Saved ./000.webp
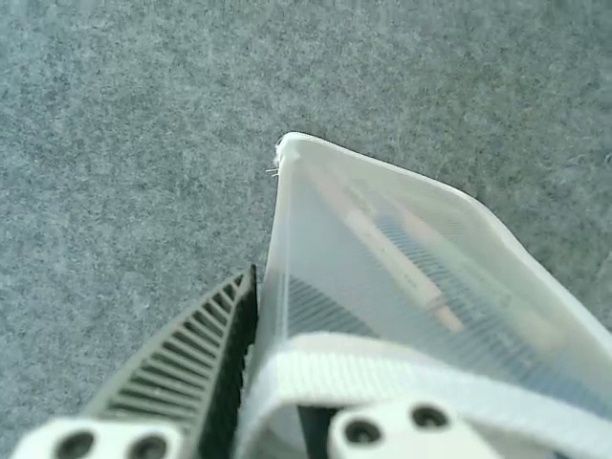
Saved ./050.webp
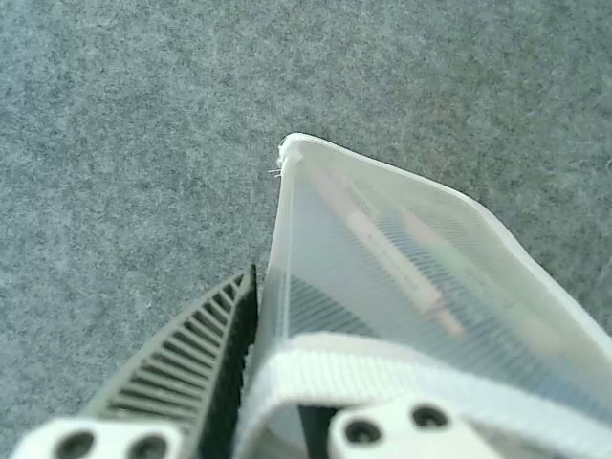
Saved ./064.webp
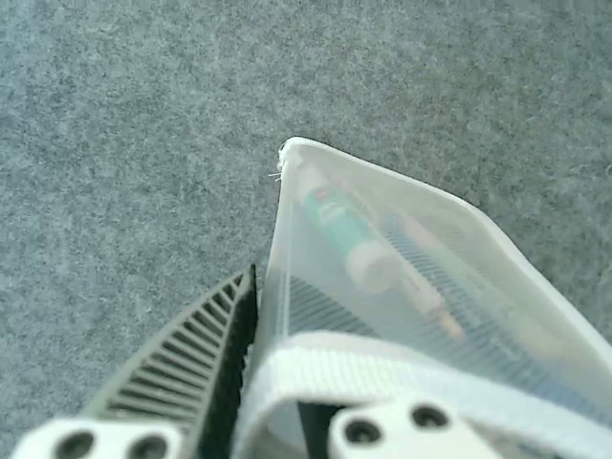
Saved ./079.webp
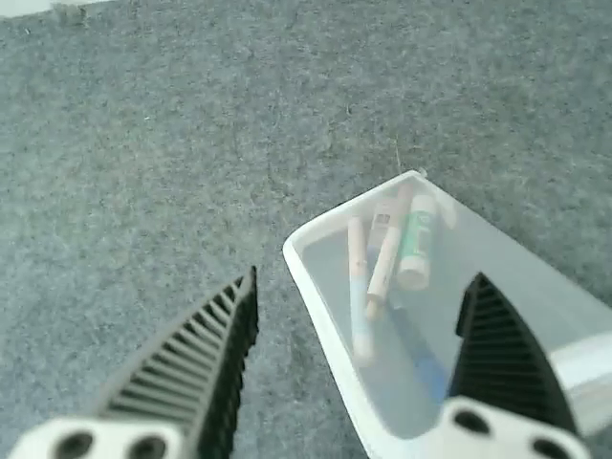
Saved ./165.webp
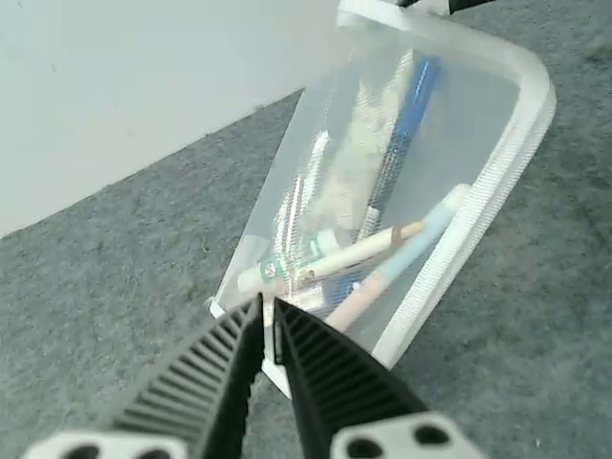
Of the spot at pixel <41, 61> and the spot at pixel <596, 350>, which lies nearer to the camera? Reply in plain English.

Of the spot at pixel <41, 61> and the spot at pixel <596, 350>, the camera is closer to the spot at pixel <596, 350>.

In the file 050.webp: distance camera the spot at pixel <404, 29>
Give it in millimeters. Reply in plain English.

The distance from the camera to the spot at pixel <404, 29> is 267 mm.

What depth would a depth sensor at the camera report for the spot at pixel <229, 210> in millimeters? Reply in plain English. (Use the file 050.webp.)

The spot at pixel <229, 210> has a depth from the camera of 252 mm.

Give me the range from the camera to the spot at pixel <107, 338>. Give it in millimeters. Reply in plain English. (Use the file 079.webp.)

The camera is separated from the spot at pixel <107, 338> by 328 mm.

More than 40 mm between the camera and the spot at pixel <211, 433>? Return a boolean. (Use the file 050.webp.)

true

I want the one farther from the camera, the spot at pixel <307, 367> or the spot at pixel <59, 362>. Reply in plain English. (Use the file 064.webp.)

Between the spot at pixel <307, 367> and the spot at pixel <59, 362>, the one lying at greater depth is the spot at pixel <59, 362>.

